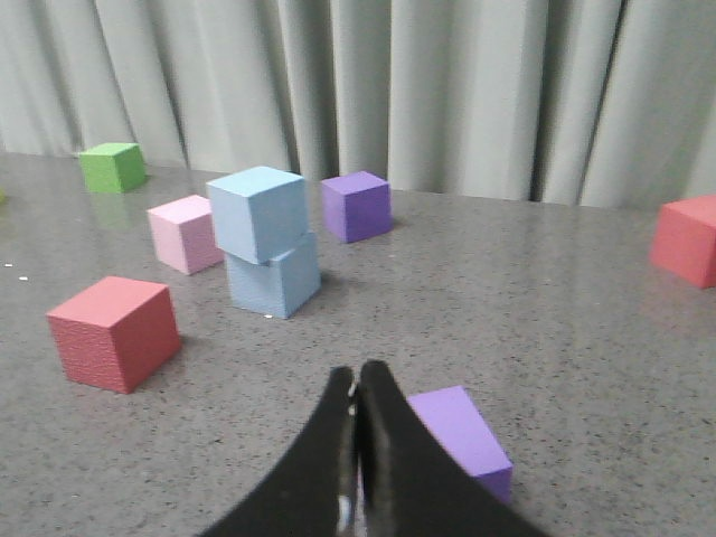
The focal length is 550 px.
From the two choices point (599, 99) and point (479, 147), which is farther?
point (479, 147)

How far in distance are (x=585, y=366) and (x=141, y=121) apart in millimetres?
780

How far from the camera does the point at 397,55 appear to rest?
698mm

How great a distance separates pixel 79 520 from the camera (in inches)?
12.37

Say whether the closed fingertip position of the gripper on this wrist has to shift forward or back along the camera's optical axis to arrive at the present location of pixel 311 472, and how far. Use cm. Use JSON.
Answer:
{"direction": "back", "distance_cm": 4.2}

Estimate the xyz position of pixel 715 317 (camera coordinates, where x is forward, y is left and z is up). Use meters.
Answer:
(0.457, -0.297, -0.051)

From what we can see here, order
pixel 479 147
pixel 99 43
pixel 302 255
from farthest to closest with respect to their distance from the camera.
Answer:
pixel 99 43
pixel 479 147
pixel 302 255

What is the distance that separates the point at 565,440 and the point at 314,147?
583mm

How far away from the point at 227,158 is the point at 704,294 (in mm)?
675

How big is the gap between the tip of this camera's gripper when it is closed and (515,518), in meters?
0.056

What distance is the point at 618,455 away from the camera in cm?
33.4

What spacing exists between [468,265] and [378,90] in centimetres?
33.4

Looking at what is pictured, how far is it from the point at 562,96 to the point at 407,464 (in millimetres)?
661

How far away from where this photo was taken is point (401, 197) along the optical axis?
2.442 ft

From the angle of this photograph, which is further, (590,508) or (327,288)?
(327,288)

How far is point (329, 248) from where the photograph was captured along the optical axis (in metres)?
0.615

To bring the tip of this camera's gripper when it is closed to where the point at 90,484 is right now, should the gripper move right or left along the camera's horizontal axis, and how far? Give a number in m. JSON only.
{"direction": "left", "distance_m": 0.164}

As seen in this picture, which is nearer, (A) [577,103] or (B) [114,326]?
(B) [114,326]

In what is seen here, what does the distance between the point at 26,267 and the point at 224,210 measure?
304 mm

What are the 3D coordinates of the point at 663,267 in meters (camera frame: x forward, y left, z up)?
(0.533, -0.297, -0.012)

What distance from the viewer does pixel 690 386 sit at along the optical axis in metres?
0.385

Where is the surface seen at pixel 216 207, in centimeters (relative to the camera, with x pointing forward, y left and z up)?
(46.8, 11.7, 4.1)

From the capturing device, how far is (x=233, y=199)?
0.443 m

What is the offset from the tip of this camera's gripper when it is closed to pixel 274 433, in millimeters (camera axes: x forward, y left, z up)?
(250, 56, -86)

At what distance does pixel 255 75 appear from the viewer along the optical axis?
798 mm

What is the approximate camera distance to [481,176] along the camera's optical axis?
2.400ft

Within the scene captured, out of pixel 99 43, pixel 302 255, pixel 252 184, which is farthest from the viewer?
pixel 99 43
